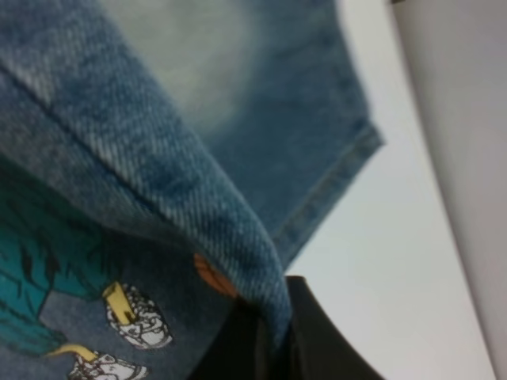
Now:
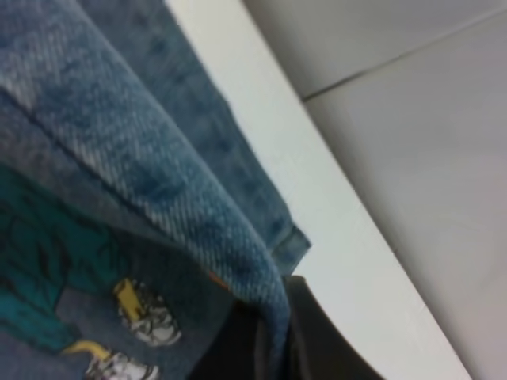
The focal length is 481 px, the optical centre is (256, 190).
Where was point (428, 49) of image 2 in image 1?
out of view
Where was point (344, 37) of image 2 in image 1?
out of view
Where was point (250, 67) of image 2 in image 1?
out of view
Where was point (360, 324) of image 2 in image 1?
[388, 219]
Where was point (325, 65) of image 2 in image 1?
out of view
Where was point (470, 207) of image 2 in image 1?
out of view
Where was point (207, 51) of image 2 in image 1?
out of view
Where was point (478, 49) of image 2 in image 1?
out of view
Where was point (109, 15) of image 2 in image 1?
out of view
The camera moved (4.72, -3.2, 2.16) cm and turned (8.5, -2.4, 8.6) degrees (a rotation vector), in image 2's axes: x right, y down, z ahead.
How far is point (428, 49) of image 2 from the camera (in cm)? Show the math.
Match in image 1: out of view, so can't triangulate
Depth by eye ≈ 25.8 cm
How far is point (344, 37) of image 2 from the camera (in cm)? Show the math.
Match in image 1: out of view, so can't triangulate
Depth by eye ≈ 28.6 cm
